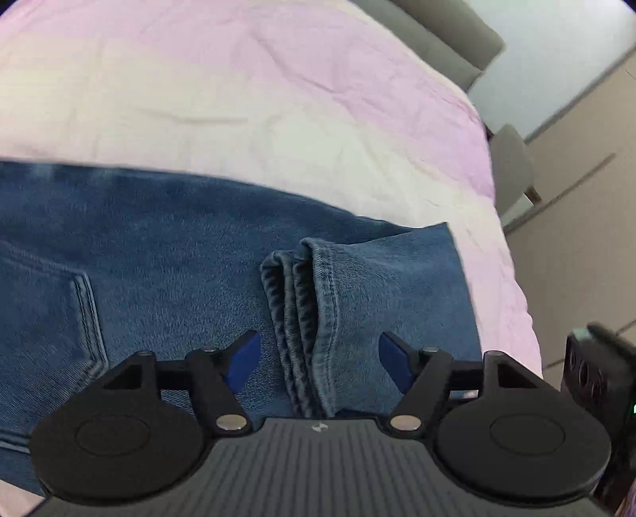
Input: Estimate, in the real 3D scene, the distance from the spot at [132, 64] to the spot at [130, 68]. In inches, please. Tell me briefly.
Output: About 0.5 inches, straight-line.
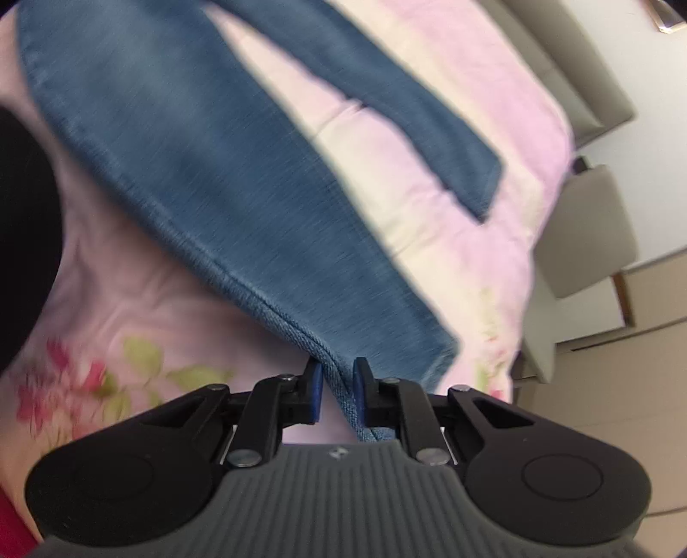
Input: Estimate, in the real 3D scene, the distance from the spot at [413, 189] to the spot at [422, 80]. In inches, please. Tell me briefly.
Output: About 11.7 inches, straight-line.
